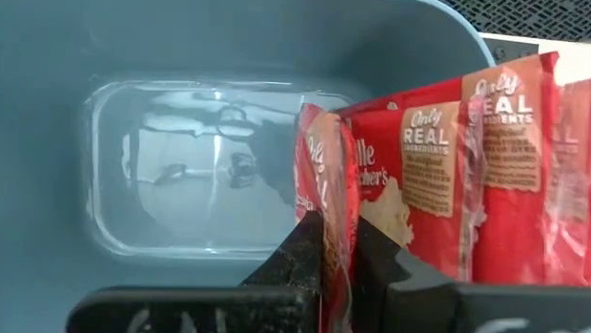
(1) Which has the larger distance to the camera, point (490, 112) or point (417, 274)? Answer in a sentence.
Solution: It would be point (490, 112).
(2) Which is nearer to us in this shot, point (91, 67) or point (391, 197)? Answer in a sentence.
Solution: The nearer one is point (391, 197).
(3) Depth check: is point (70, 28) in front of point (335, 75) from the camera's point of view?
Solution: Yes.
(4) What depth would a depth sensor at the camera report for point (175, 112) in cm? Tell me briefly.
Solution: 24.8 centimetres.
